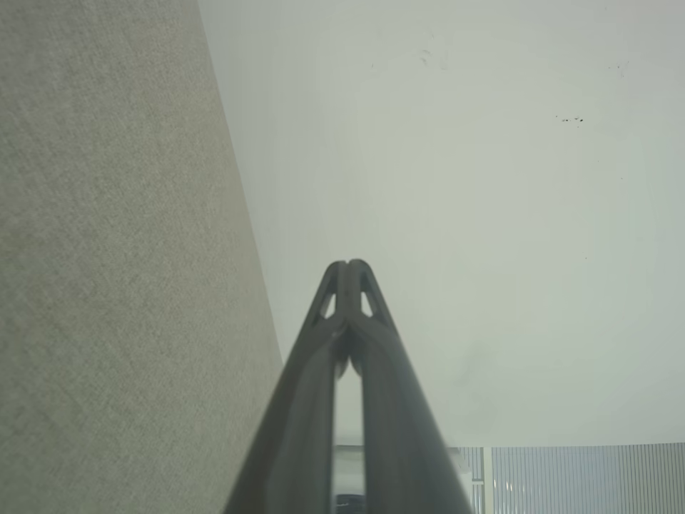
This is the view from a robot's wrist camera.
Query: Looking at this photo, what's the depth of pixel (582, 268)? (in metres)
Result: 0.571
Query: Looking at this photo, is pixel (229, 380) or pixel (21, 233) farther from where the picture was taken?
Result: pixel (229, 380)
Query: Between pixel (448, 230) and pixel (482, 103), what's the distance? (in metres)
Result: 0.197
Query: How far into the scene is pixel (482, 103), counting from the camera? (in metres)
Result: 0.438
